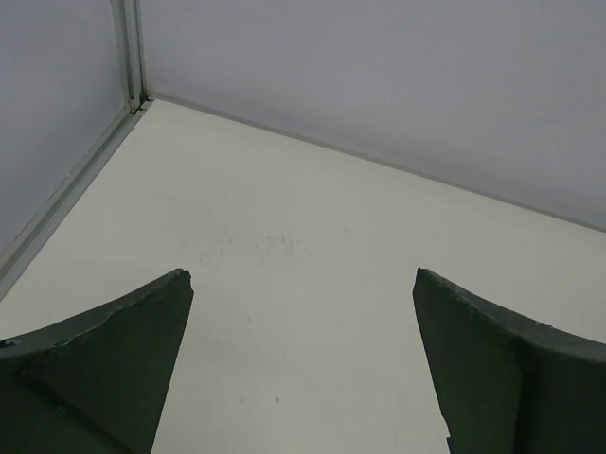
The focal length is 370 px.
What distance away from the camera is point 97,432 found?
0.08 metres

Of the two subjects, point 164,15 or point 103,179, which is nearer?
point 103,179

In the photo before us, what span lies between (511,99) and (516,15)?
0.409 ft

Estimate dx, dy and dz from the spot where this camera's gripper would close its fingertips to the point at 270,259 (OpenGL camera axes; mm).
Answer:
(-43, -19, -330)

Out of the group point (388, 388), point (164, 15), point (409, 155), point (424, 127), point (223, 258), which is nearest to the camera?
point (388, 388)

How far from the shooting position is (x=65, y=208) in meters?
0.46

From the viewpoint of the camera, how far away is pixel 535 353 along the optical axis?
70mm

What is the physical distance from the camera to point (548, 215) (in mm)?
706

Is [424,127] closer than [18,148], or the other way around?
[18,148]

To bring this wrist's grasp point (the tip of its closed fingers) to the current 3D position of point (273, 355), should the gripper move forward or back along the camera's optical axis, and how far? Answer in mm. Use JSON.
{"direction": "forward", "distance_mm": 252}

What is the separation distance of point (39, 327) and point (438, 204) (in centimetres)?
58.1

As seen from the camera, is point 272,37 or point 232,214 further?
point 272,37

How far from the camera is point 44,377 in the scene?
0.07 meters

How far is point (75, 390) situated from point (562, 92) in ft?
2.28

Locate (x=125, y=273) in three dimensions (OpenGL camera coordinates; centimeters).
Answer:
(-20.1, -4.9, -41.7)

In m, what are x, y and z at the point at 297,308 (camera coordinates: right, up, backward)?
(-0.007, -0.093, -0.444)

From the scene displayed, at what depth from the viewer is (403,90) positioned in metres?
0.59

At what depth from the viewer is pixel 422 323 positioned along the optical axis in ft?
0.45

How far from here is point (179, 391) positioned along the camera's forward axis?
14.02 inches

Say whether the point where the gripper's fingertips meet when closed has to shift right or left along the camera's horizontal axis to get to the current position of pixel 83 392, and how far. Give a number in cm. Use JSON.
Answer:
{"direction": "left", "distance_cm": 4.6}

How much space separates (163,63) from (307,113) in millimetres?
252

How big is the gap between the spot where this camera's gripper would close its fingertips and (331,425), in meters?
0.29

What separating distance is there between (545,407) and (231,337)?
1.203 feet

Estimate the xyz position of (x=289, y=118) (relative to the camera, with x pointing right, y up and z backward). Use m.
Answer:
(-0.025, 0.197, -0.652)

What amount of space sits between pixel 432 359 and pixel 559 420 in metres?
0.06

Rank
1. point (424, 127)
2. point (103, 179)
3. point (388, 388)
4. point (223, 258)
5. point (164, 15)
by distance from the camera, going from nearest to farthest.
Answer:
point (388, 388) < point (223, 258) < point (103, 179) < point (164, 15) < point (424, 127)

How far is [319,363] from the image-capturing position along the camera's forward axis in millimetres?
409
